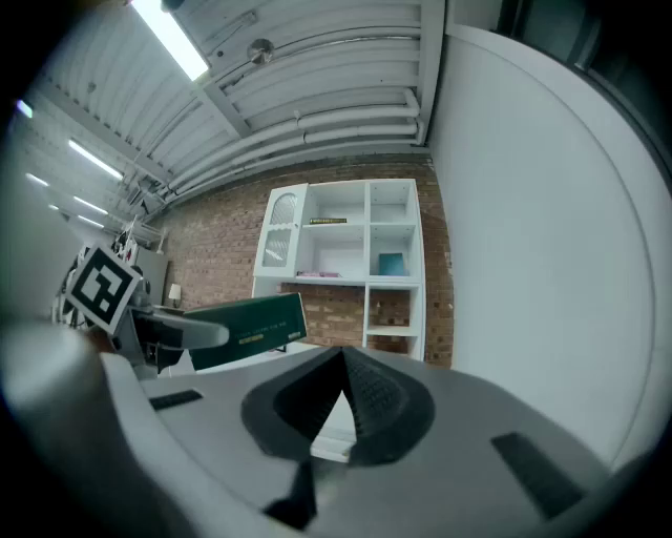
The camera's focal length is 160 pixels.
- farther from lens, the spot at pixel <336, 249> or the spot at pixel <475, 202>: spot at pixel <336, 249>
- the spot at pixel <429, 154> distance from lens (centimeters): 124.5
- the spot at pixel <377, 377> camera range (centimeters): 6.8
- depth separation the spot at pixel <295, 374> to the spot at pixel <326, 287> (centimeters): 109.8
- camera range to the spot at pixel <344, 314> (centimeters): 109.2
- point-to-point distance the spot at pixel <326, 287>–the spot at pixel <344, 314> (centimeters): 24.2
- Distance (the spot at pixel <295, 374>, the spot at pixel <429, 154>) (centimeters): 188.8
